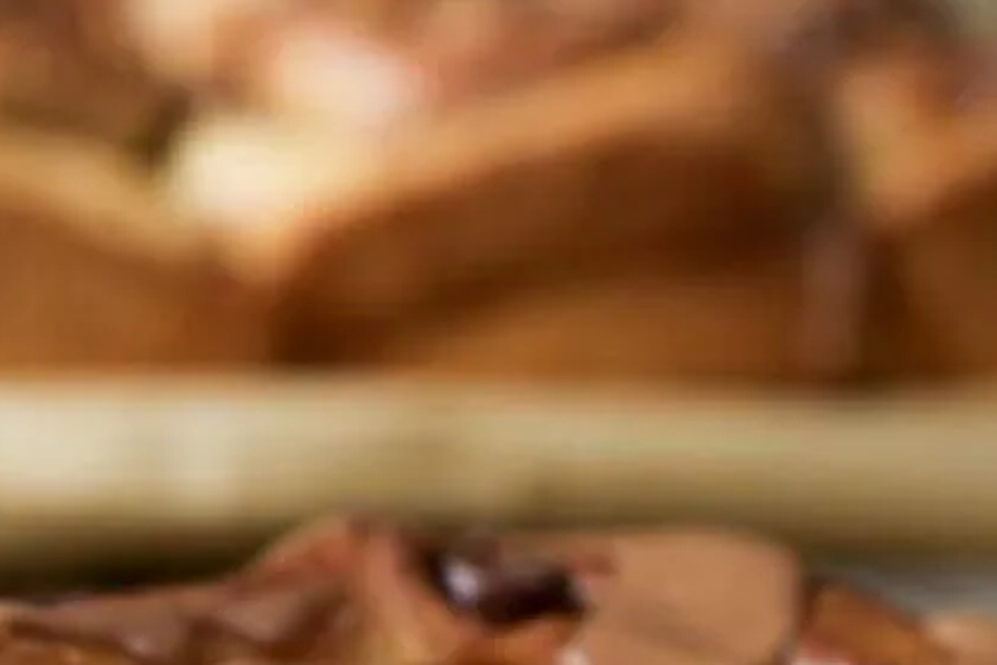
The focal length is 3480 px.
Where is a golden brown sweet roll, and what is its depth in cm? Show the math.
Pixel: (536, 221)
Edges: (182, 202), (818, 206)
Apparent size = √((818 - 182)² + (206 - 202)²) = 636 px
Actual size ≈ 8.5 cm
Depth = focal length × actual size / apparent size = 3480 × 8.5 / 636 = 46.5 cm
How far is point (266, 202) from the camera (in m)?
0.464
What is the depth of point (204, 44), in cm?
50.6
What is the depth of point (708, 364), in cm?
48.0
